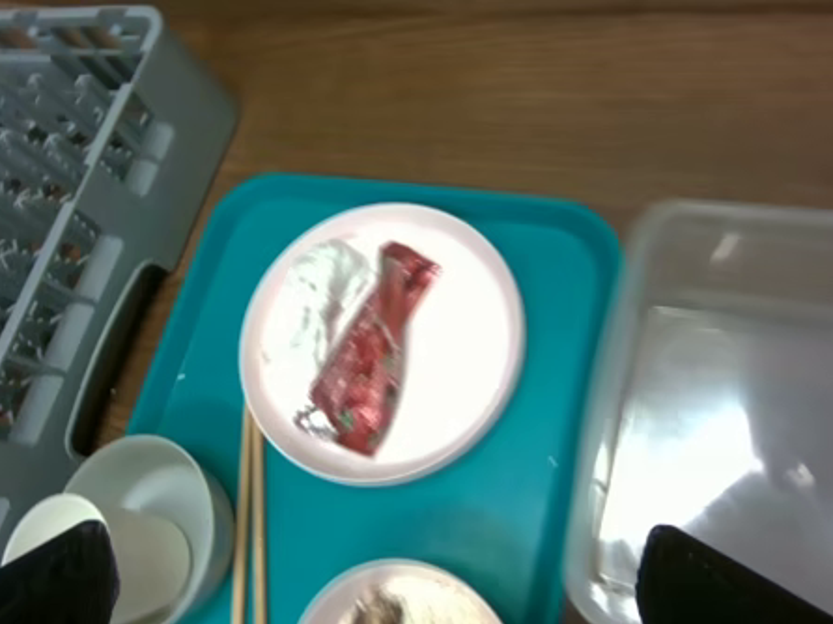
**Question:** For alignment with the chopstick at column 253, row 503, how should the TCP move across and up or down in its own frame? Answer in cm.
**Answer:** left by 8.0, down by 19.0

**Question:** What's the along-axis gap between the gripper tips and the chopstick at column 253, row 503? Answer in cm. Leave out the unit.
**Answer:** 23.7

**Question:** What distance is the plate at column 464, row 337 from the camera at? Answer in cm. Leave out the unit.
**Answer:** 37.5

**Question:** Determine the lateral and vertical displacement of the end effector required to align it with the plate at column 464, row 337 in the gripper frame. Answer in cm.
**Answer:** right by 5.4, down by 8.7

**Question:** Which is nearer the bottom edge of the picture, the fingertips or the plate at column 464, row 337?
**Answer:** the fingertips

